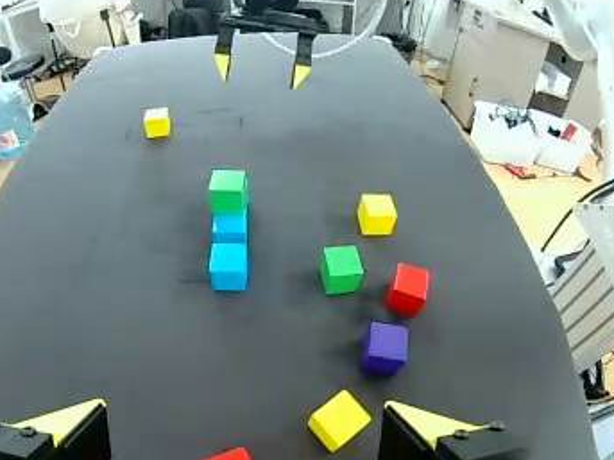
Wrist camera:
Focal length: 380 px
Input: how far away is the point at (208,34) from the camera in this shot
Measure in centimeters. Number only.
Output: 211.0
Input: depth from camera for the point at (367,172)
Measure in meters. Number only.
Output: 0.458
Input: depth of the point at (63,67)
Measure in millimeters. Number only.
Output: 1992
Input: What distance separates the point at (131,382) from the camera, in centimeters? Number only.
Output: 25.7
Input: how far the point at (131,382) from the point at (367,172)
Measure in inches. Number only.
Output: 13.7
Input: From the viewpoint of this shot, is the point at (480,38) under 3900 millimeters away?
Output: yes
